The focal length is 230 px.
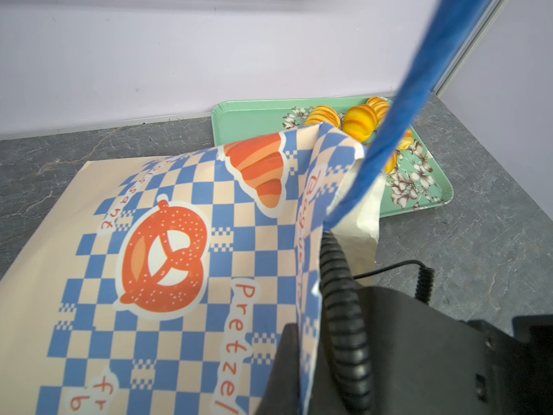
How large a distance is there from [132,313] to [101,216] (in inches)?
3.13

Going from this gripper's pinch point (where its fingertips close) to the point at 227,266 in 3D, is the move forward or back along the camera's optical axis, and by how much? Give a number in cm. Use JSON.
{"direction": "forward", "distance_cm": 6.2}

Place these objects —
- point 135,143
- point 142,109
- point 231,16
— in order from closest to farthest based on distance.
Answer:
point 231,16 → point 135,143 → point 142,109

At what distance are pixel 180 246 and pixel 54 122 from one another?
1.522 feet

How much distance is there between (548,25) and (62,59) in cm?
91.0

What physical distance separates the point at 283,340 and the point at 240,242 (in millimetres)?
84

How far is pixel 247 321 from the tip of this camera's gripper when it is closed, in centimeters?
5.6

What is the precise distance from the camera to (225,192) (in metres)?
0.170

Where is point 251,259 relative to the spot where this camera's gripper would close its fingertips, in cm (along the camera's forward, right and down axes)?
(6.0, -2.3, -1.8)

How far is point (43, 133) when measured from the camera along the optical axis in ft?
1.441

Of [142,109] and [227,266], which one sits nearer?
[227,266]

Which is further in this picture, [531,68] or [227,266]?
[531,68]

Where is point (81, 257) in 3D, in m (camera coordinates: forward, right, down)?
(0.181, -0.140, 0.034)

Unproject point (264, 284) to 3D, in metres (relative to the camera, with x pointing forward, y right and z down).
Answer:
(0.147, -0.007, 0.044)

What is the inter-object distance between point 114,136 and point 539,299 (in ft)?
2.607

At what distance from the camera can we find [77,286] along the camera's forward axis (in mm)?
173

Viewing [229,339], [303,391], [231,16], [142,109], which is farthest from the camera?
[142,109]

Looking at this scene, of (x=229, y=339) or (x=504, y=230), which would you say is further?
(x=504, y=230)

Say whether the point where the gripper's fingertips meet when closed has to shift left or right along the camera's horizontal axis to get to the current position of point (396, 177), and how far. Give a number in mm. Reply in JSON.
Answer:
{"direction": "right", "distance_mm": 240}

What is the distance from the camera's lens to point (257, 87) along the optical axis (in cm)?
51.6

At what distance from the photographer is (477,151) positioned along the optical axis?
1.780ft

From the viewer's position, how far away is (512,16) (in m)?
0.488

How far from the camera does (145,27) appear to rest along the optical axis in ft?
1.269

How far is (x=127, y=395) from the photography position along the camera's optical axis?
0.145 metres

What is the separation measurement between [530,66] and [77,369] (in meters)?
0.850

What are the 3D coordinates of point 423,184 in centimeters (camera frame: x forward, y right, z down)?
(46.0, 30.8, -4.6)

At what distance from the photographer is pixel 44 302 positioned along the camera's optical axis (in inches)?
6.84
